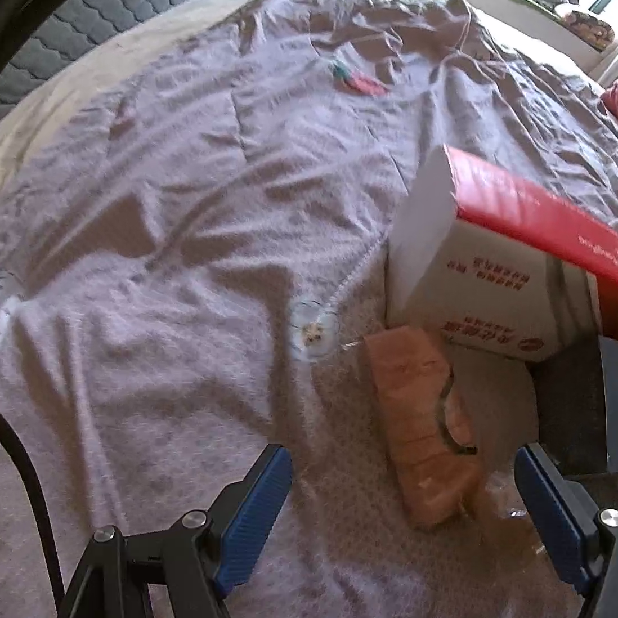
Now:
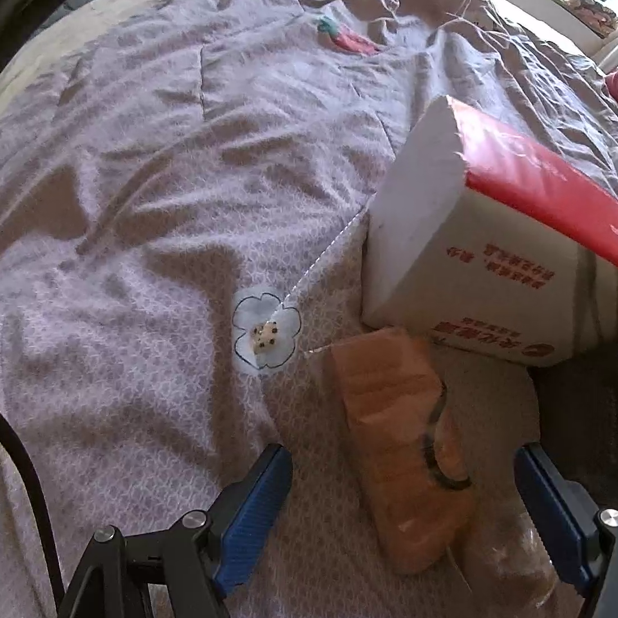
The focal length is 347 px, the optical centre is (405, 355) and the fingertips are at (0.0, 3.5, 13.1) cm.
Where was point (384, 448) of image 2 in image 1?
[406, 418]
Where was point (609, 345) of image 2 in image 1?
[588, 336]
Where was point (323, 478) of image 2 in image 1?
[357, 446]
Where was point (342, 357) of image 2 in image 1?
[372, 347]
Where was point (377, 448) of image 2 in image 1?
[400, 418]
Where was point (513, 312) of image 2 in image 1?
[503, 311]
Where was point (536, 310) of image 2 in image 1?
[521, 309]
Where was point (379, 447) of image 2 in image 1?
[402, 417]
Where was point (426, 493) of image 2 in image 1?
[440, 457]
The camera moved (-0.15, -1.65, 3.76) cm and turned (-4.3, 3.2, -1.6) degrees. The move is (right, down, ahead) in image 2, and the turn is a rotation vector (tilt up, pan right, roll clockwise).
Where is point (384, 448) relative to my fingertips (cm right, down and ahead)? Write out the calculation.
In image 1: (406, 418)
Lens distortion: small
Without the rotation = (406, 418) rotated by (4.3, -3.2, 1.6) degrees = (385, 391)
Shift in y = 391 - 448 = -57 px
Pixels from centre = 391 - 355 = 36 px
Depth = (focal length * move down - pixels from centre * move ahead) / shift = (347 * (-1.65) - 36 * 3.76) / (-57) = (-572.55 - 135.36) / (-57) = -707.91 / (-57) = 12.4 cm
Right of the camera = (x - centre x) * depth / focal length = (384 - 405) * 12.4 / 347 = -0.8 cm
Down from the camera = (y - centre y) * depth / focal length = (448 - 355) * 12.4 / 347 = 3.3 cm
From the fingertips = (right, down, depth) - fingertips = (-0.8, 3.3, 12.4) - (0.0, 3.5, 13.1) = (-0.8, -0.2, -0.7) cm
If I closed now, would that point be between the fingertips? yes
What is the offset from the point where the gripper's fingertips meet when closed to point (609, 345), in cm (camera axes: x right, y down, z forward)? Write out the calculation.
In image 1: (588, 336)
Lens distortion: too large to triangulate
Depth ~ 14.1 cm
Right of the camera ~ 9.5 cm
Down from the camera ~ -0.5 cm
From the fingertips = (right, down, depth) - fingertips = (9.5, -0.5, 14.1) - (0.0, 3.5, 13.1) = (9.5, -4.0, 1.0) cm
If I closed now, would that point be between the fingertips? no
